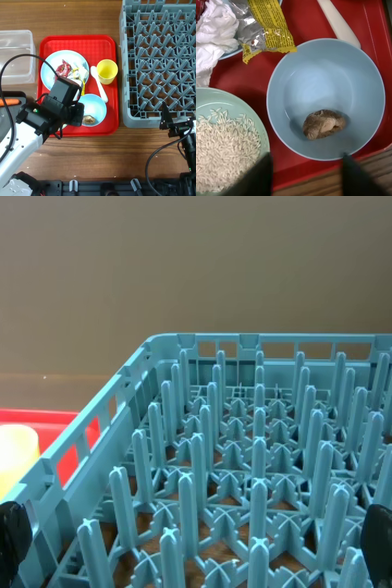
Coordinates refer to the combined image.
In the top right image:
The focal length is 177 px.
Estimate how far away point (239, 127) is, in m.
0.199
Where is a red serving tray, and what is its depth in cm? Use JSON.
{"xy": [313, 22], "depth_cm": 21.4}
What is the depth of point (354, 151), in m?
0.178
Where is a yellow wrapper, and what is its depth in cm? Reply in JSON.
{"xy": [267, 30], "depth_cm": 15.5}
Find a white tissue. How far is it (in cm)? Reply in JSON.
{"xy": [204, 49], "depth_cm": 16.5}
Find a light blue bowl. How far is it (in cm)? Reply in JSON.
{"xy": [324, 76], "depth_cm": 21.7}
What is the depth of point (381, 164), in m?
0.239
